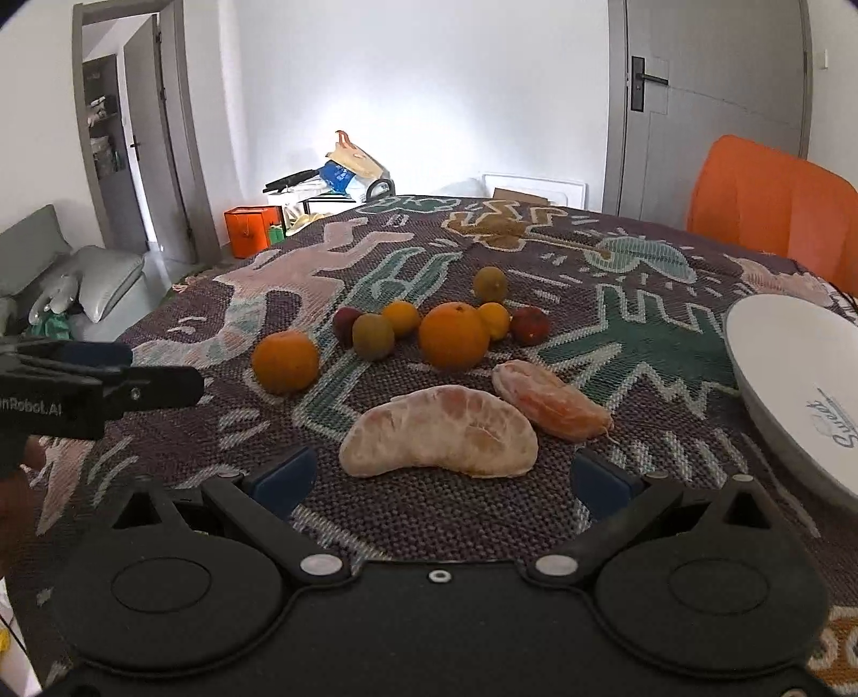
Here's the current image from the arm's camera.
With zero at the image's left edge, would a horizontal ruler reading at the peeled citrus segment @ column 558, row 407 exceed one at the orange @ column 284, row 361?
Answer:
Yes
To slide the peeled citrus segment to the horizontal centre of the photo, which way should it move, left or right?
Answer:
Left
